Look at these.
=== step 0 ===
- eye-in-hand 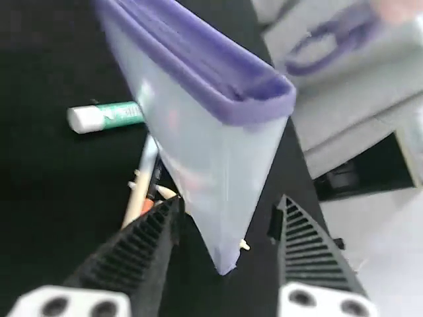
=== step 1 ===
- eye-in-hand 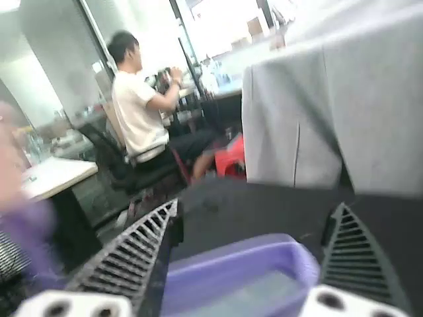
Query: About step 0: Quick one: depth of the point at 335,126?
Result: about 69.1 centimeters
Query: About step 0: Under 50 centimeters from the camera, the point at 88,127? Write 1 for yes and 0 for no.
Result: 1
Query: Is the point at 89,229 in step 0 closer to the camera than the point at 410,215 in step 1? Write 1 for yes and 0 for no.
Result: 1
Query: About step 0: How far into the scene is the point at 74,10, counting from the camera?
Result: about 29.3 centimeters
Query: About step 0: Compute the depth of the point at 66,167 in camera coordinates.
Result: about 24.4 centimeters
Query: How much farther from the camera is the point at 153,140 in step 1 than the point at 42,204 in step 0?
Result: 141.1 centimeters
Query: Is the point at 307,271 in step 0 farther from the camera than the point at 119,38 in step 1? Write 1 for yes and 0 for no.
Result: 0
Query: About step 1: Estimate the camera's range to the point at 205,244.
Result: about 47.7 centimeters
